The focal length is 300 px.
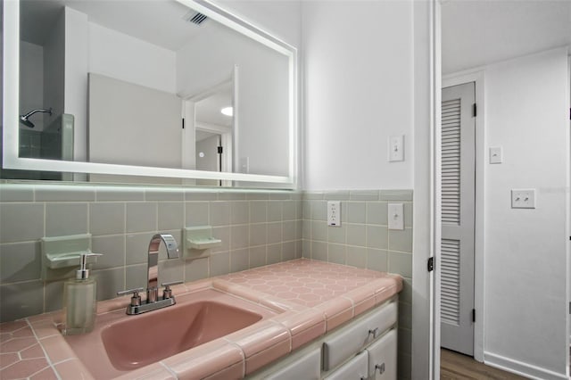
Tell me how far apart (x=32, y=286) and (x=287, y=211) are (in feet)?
3.48

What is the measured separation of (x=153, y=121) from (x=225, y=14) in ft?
2.01

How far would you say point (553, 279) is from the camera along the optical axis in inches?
77.9

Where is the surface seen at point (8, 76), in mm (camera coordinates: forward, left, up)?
(790, 741, 304)

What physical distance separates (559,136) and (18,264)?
2.89m

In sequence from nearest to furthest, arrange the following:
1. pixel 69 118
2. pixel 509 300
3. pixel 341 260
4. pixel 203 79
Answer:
pixel 69 118
pixel 203 79
pixel 341 260
pixel 509 300

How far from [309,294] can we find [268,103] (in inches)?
39.8

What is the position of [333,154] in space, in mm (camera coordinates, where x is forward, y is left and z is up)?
(1557, -252, 186)

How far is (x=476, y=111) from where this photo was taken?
228 cm

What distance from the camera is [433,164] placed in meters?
1.24

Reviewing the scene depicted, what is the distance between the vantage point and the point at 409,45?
4.27 ft

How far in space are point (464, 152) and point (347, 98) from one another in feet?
4.50

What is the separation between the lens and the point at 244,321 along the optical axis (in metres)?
0.95

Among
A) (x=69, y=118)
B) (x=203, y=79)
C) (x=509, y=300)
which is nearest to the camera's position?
(x=69, y=118)

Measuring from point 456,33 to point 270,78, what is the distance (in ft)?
4.25

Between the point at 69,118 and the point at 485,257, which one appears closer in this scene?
the point at 69,118

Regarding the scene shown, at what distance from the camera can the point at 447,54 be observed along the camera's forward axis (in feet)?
7.15

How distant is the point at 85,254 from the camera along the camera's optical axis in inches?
30.1

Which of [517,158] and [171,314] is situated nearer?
[171,314]

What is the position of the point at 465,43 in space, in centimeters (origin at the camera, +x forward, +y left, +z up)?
(201, -122, 100)

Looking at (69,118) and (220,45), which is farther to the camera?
(220,45)

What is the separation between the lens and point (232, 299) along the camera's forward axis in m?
1.04

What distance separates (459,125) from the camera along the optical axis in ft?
7.71
